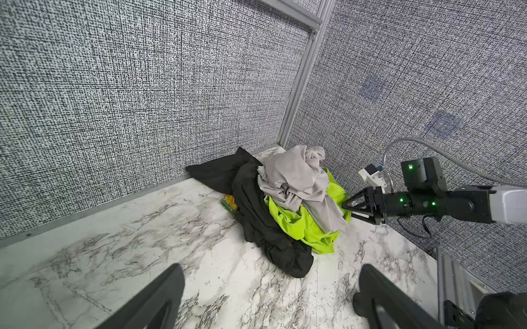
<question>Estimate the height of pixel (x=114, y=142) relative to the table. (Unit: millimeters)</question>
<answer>approx. 118 millimetres</answer>
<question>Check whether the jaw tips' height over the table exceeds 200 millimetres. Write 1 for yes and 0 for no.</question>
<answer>1</answer>
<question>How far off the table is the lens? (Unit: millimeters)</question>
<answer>approx. 406 millimetres</answer>
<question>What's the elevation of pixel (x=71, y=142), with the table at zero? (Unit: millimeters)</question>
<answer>approx. 133 millimetres</answer>
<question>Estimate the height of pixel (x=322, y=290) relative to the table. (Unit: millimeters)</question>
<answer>approx. 0 millimetres</answer>
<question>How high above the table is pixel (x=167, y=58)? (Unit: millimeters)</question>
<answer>approx. 292 millimetres</answer>
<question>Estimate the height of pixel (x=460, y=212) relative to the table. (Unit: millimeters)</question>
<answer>approx. 246 millimetres</answer>
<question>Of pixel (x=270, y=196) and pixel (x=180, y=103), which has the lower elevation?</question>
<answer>pixel (x=270, y=196)</answer>
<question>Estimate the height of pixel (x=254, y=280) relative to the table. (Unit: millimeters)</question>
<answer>approx. 0 millimetres</answer>
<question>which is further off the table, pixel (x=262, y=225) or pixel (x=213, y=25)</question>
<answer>pixel (x=213, y=25)</answer>
